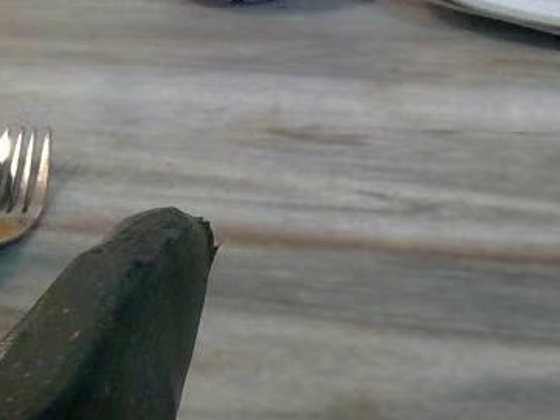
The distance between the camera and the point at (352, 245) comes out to 218 mm.
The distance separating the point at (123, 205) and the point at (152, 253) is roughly 167 mm.
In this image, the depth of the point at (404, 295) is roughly 198 mm.
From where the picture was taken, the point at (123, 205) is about 243 mm away.
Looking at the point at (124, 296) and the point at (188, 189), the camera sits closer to the point at (124, 296).
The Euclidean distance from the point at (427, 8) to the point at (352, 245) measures 240 mm.
